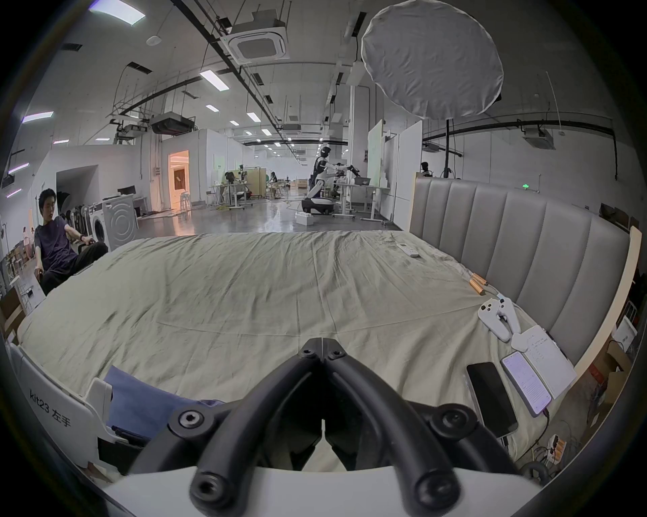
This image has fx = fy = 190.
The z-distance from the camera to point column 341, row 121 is 237in.
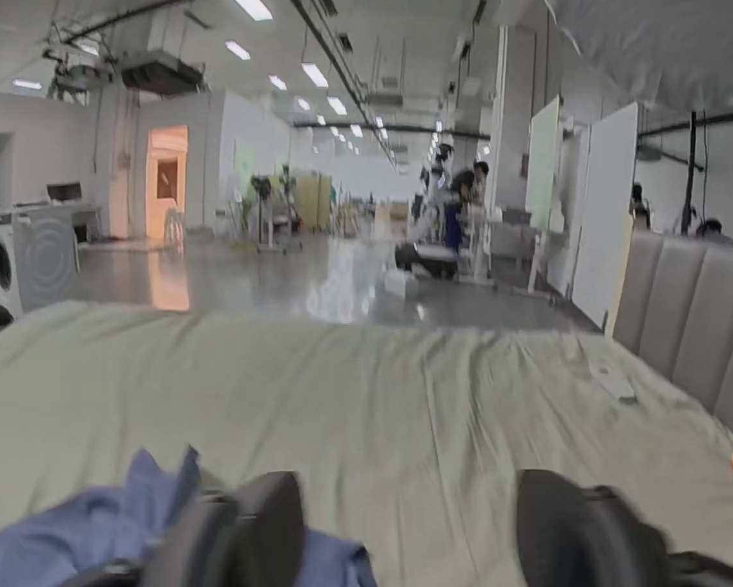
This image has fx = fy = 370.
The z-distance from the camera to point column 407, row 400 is 25in.
